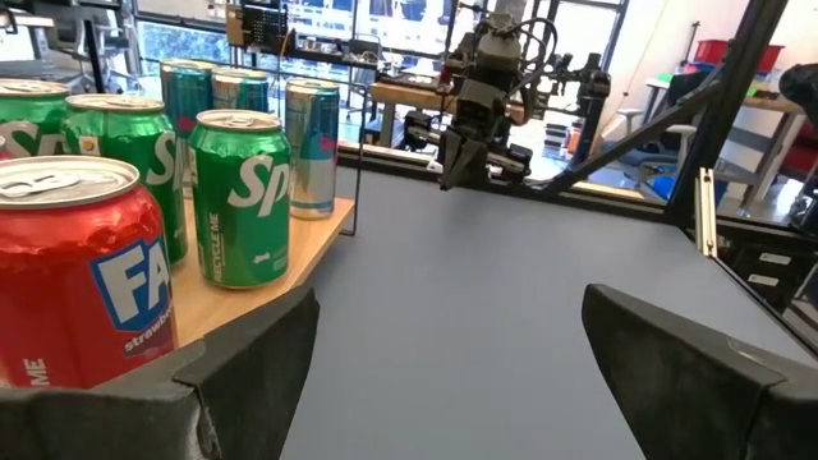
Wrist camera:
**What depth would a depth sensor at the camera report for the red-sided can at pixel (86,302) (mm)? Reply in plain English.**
The depth of the red-sided can at pixel (86,302) is 169 millimetres.

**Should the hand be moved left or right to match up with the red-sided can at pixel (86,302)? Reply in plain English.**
For alignment with the red-sided can at pixel (86,302), the direction of travel is left.

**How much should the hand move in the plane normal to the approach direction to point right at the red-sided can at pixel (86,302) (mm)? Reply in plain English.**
To line the gripper up with the red-sided can at pixel (86,302) in its own frame, it should move 145 millimetres to the left and 28 millimetres down.

